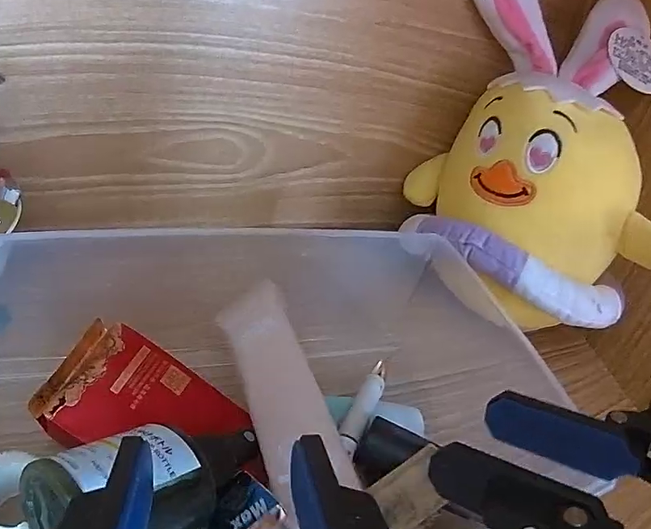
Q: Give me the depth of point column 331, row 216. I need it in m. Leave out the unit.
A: 0.394
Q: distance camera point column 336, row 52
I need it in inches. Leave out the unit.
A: 12.3
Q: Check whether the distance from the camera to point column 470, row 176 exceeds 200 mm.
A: yep
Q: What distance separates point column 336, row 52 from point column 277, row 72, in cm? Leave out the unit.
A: 4.3
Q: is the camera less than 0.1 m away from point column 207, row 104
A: nope
